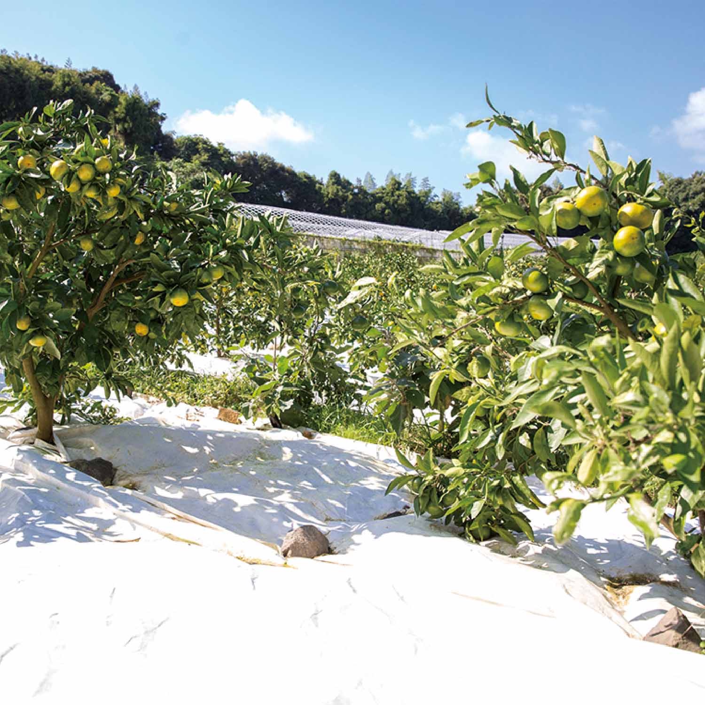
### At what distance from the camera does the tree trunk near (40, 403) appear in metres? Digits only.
4.07

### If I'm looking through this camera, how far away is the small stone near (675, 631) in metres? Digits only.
2.84

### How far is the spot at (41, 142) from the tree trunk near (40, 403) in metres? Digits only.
1.29

